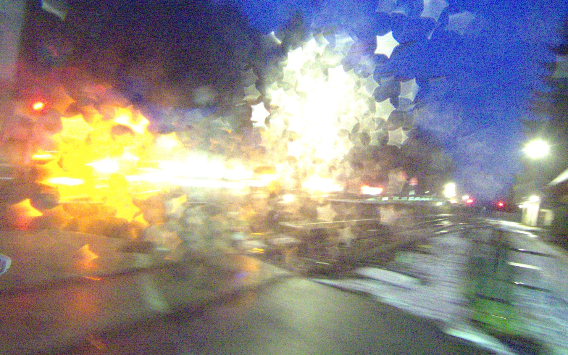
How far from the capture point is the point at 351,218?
15458 millimetres

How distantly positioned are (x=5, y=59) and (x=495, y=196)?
21294 millimetres

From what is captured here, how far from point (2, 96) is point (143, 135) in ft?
44.5

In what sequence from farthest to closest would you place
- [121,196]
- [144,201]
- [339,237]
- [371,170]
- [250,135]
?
1. [371,170]
2. [250,135]
3. [339,237]
4. [144,201]
5. [121,196]

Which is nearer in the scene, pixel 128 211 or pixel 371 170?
pixel 128 211

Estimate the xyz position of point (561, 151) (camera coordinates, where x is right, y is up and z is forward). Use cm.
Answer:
(3310, 394, 3501)

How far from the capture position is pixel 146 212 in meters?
7.58

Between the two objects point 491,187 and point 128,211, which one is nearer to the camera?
point 491,187

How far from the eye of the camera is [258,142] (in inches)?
1520

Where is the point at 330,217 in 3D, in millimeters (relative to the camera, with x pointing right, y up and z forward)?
(2326, -1564, 14952)

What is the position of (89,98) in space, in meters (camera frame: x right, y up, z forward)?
(-17.40, 7.45, 25.96)

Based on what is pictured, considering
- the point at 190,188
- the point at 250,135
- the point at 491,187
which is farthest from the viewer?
the point at 250,135

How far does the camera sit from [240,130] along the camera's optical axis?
8123 mm

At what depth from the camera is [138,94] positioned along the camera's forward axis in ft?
124

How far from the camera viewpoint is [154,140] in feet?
96.7

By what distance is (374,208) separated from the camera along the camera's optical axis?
20667 mm

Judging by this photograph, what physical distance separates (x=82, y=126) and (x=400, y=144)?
2879 centimetres

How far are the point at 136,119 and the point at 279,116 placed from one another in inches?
959

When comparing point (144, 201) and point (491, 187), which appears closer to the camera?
point (491, 187)

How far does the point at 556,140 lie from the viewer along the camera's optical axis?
32.9m

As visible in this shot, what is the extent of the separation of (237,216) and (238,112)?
9.37ft

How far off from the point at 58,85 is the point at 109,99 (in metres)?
4.61

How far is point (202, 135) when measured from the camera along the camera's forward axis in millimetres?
29110
